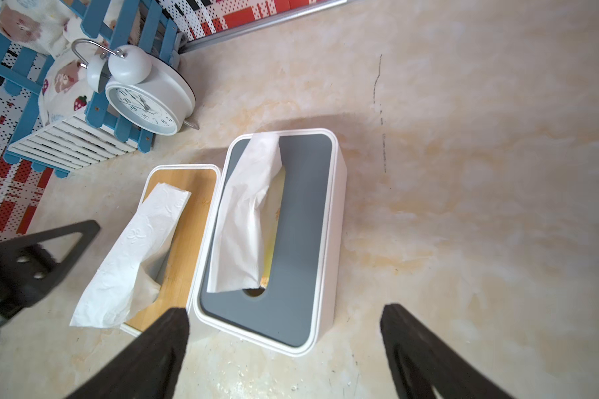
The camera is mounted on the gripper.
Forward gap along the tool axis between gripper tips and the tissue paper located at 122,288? 3.0 inches
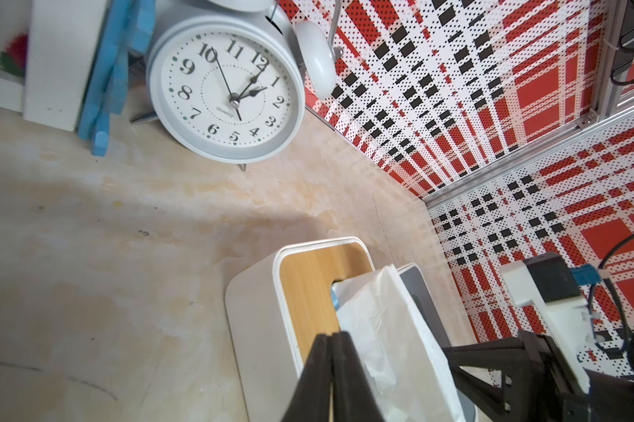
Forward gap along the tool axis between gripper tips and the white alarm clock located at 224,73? 4.8 inches
